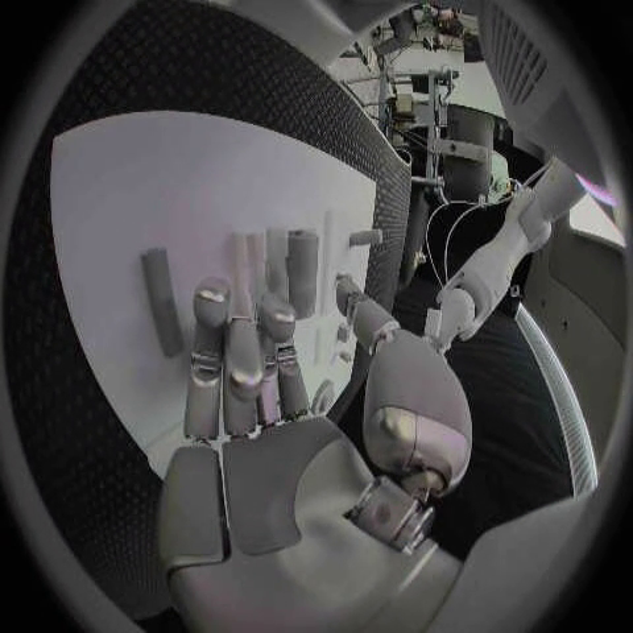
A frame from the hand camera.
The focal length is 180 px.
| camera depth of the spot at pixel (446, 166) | 82.0 centimeters |
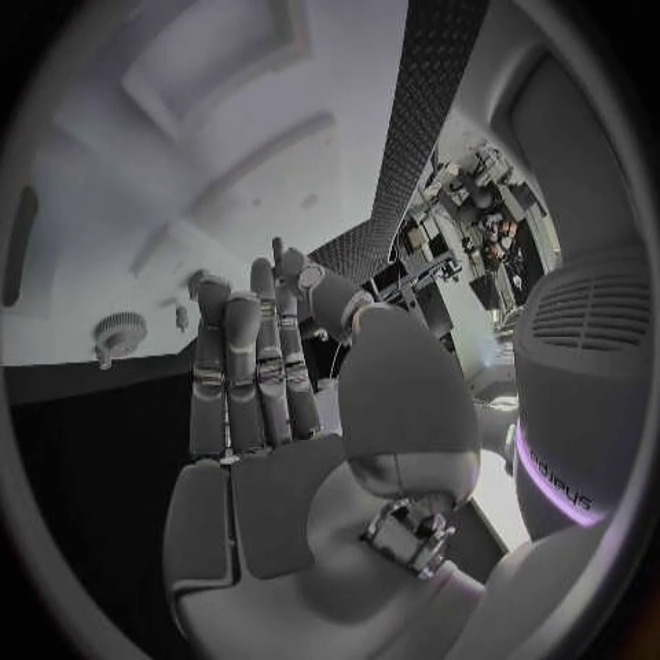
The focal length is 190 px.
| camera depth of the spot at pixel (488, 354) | 287.3 centimeters |
